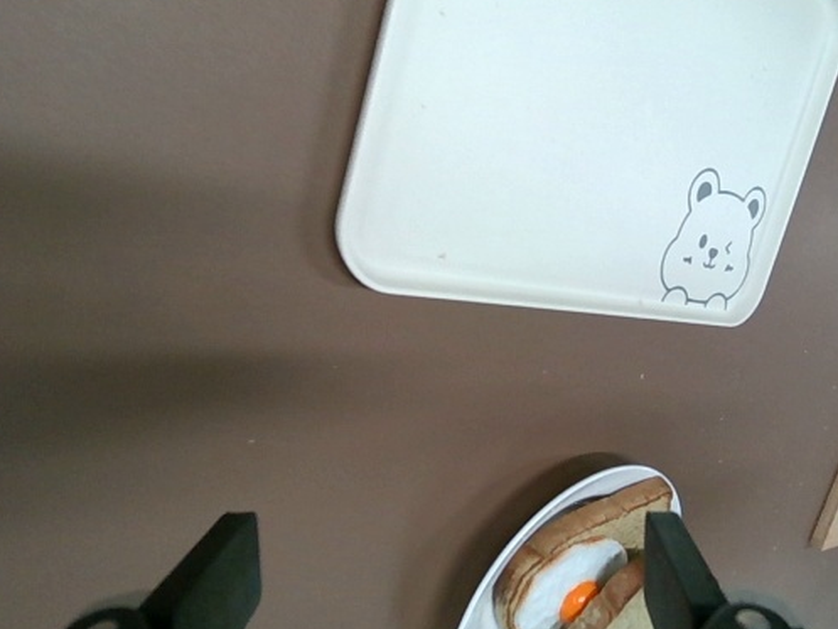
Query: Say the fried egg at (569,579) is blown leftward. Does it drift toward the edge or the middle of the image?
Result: the middle
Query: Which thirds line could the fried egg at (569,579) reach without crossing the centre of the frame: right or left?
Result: right
